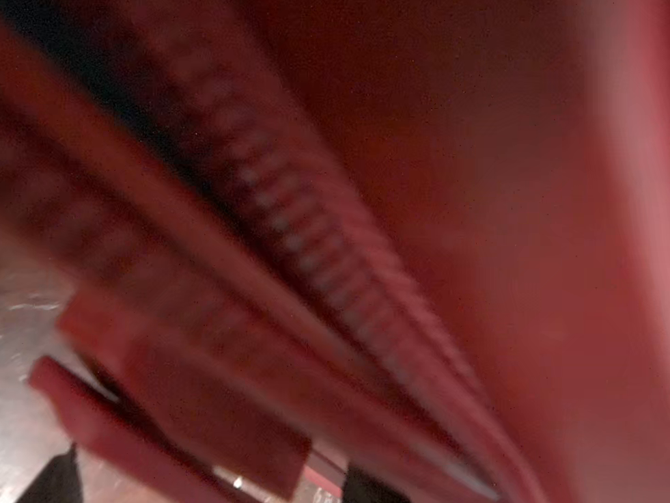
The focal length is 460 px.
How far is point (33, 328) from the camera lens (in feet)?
0.404

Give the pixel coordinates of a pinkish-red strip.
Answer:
(180, 484)

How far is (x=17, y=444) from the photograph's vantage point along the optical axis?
0.408 ft

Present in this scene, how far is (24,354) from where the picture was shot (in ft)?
0.401

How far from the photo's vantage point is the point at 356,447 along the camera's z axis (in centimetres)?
7.0

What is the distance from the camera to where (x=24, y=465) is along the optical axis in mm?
127

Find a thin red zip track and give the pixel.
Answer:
(303, 235)
